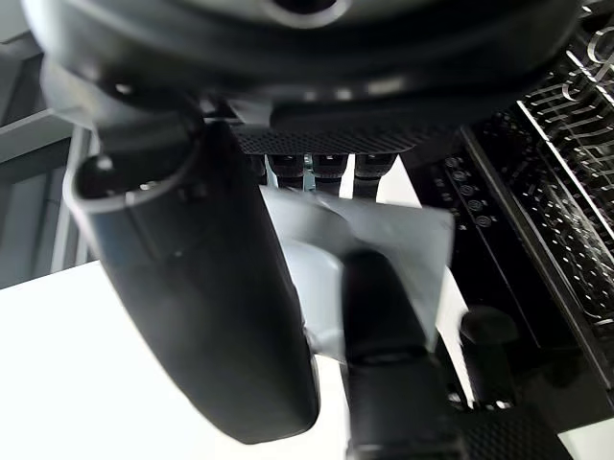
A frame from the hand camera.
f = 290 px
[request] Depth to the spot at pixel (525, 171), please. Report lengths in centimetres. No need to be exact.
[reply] The camera is 42 cm from the spot at pixel (525, 171).
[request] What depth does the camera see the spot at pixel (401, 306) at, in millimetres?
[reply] Estimated at 80 mm.
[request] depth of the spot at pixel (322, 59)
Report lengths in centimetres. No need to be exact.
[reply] About 4 cm from the camera.
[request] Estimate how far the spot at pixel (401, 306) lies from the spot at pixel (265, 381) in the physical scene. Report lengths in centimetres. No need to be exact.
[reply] ~4 cm
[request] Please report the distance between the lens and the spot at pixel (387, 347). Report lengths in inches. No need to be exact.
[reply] Around 3 in.
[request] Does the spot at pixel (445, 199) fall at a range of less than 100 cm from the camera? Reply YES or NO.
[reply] YES
